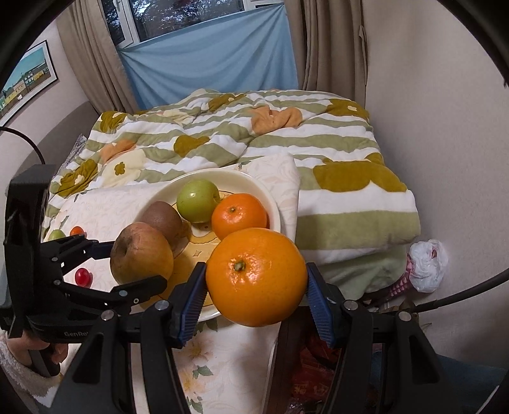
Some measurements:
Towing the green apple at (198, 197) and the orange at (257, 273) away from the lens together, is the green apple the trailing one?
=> No.
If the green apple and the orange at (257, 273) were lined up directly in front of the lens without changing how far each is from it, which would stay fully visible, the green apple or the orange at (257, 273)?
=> The orange.
